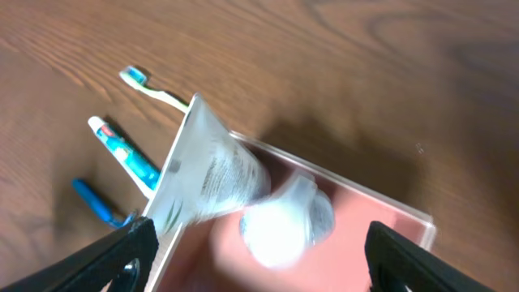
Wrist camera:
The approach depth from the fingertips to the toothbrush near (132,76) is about 315mm.
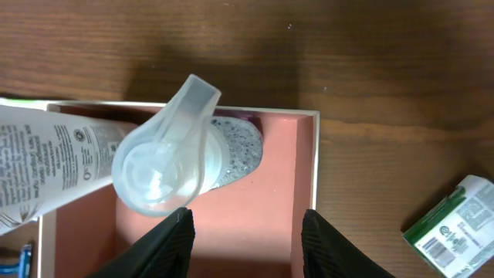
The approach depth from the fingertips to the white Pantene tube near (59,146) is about 50mm.
